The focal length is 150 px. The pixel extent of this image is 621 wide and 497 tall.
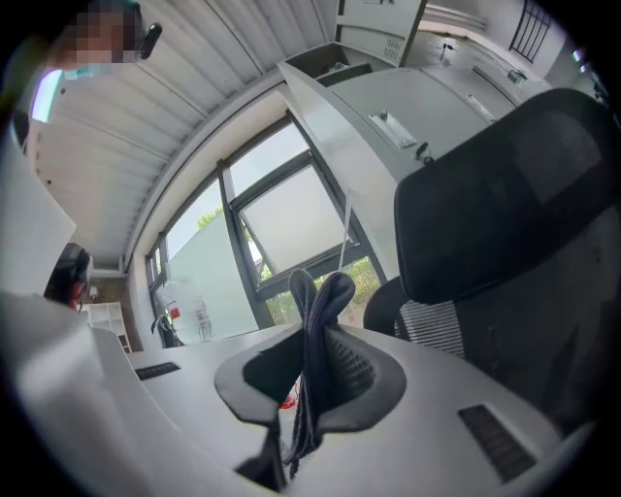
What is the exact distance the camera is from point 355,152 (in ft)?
1.011

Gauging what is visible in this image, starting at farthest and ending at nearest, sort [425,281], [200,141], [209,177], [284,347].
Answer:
[209,177]
[200,141]
[425,281]
[284,347]

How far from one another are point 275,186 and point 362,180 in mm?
1064

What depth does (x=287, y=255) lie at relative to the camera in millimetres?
1233

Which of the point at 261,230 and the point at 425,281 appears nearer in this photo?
the point at 425,281

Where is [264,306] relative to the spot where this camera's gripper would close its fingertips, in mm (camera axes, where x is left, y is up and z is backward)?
(397, -405, -1026)

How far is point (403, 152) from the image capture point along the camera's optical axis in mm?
207

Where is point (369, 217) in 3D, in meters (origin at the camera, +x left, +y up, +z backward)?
(-0.213, 0.125, -0.541)

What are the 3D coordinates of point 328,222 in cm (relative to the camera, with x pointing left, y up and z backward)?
(-11.6, 21.7, -114.9)

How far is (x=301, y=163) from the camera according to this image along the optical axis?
1.117 meters

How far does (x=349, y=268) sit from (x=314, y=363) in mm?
964

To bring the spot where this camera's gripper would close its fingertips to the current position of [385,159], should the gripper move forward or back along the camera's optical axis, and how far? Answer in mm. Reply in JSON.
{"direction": "forward", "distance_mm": 109}

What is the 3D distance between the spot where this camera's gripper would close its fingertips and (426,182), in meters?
0.198

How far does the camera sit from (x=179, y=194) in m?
1.503

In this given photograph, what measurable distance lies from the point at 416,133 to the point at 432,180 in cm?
15.8

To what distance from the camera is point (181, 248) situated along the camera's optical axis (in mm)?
1614

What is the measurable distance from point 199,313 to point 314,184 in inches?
49.81

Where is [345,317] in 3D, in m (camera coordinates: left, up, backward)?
(-0.236, -0.498, -1.021)

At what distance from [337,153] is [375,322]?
21.70 inches

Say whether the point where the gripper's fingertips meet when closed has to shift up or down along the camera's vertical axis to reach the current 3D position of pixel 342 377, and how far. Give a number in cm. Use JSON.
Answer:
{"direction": "down", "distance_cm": 3.1}

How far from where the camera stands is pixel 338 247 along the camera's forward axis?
3.160ft

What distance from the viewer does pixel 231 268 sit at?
1.293 metres

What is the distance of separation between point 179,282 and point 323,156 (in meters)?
1.313

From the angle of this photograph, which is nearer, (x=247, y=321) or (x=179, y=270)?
(x=247, y=321)

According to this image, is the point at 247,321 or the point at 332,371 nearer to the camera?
the point at 332,371

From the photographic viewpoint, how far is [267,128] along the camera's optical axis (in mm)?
1312

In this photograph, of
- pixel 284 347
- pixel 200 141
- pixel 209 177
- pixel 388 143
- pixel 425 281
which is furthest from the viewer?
pixel 209 177
